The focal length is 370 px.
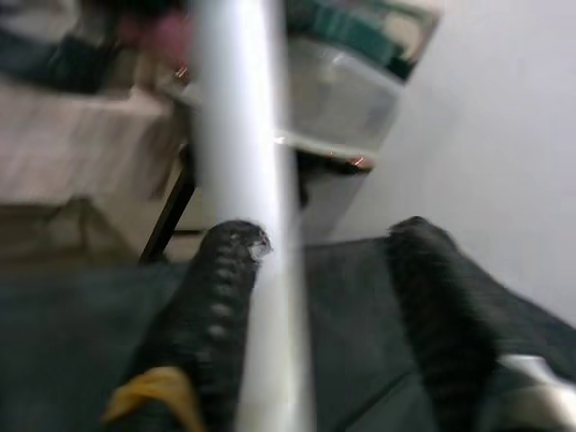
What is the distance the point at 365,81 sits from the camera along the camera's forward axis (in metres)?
0.550

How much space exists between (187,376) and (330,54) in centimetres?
48.8

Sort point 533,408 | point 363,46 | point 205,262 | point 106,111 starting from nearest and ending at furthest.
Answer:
1. point 533,408
2. point 205,262
3. point 363,46
4. point 106,111

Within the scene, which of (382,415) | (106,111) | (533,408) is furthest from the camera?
(106,111)

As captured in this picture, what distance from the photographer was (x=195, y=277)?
0.235ft

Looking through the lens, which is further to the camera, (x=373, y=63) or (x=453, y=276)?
(x=373, y=63)

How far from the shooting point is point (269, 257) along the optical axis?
98mm

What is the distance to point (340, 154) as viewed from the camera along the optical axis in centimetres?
59.1

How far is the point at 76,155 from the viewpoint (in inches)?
25.40

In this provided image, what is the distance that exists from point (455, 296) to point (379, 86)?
57.7 centimetres

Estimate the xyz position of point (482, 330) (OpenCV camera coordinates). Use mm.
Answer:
(31, 19, 58)

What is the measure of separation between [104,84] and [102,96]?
0.107ft

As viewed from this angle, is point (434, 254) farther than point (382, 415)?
No

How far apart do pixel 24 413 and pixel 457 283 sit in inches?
7.22

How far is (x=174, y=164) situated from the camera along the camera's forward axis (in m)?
0.859

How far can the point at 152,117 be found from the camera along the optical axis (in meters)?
0.759

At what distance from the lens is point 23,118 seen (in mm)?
543

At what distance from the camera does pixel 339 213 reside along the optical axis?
782 mm

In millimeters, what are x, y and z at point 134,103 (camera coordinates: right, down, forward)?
(-308, -215, 729)

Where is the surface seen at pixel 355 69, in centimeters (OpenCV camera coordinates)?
(9.4, -20.1, 51.7)

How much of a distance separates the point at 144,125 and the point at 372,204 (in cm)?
49.4

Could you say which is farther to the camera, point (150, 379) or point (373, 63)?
point (373, 63)
